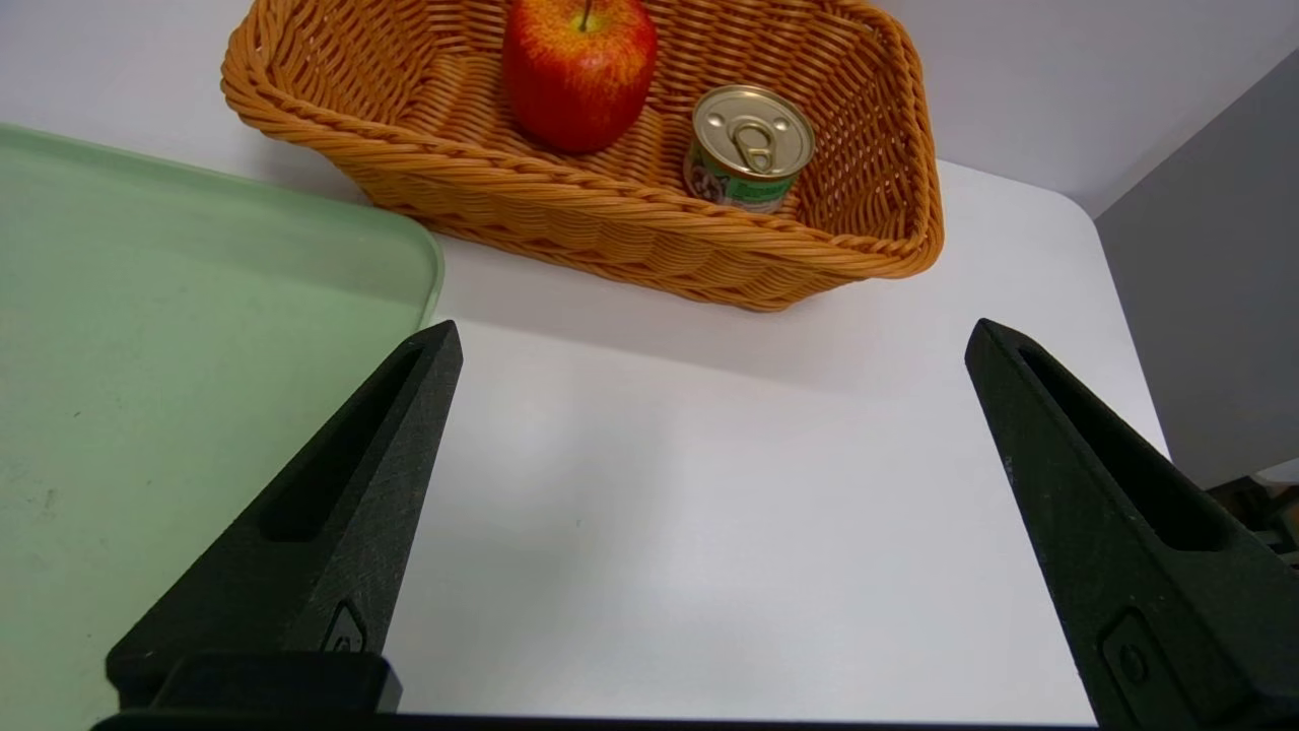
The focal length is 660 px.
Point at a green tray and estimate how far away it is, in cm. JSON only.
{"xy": [214, 295], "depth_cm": 28.6}
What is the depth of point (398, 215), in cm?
31.2
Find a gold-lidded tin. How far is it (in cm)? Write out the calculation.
Position in the image: (755, 138)
Edge pixels: (694, 134), (808, 163)
Size in the image = √((808 - 694)² + (163 - 134)²) = 118 px
True size ≈ 6.1 cm
Depth = focal length × true size / size in the image = 660 × 6.1 / 118 = 34.1 cm
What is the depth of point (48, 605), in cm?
21.9
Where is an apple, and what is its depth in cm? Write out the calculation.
Position in the image: (579, 49)
Edge pixels: (503, 76), (652, 76)
Size in the image = 652 - 503 = 149 px
True size ≈ 7.3 cm
Depth = focal length × true size / size in the image = 660 × 7.3 / 149 = 32.3 cm
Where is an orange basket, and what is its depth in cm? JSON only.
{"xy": [358, 77], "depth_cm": 31.3}
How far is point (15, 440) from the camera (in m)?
0.241
